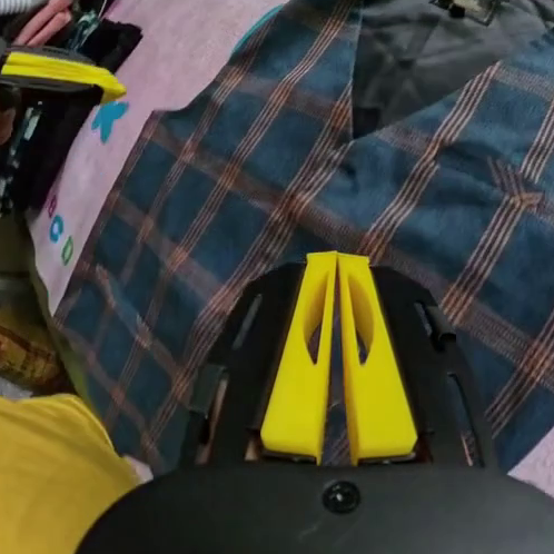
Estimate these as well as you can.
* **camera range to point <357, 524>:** 4 centimetres.
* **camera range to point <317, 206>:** 24 centimetres.
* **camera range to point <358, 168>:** 23 centimetres.
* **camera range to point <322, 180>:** 24 centimetres.
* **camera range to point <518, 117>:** 17 centimetres.
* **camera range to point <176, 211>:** 31 centimetres.
